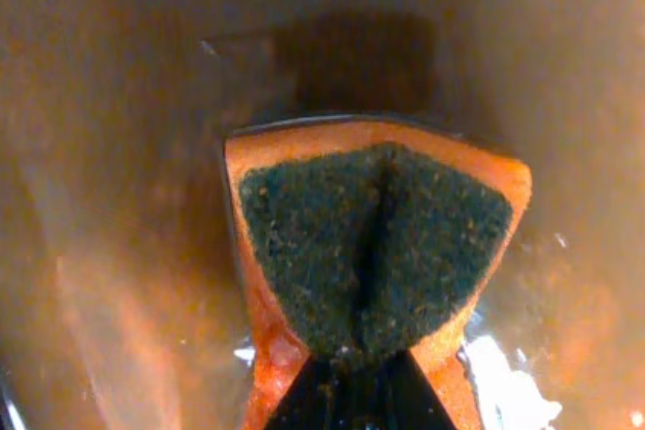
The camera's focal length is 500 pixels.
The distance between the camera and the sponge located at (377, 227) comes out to 8 cm.
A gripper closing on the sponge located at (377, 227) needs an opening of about 4 cm.
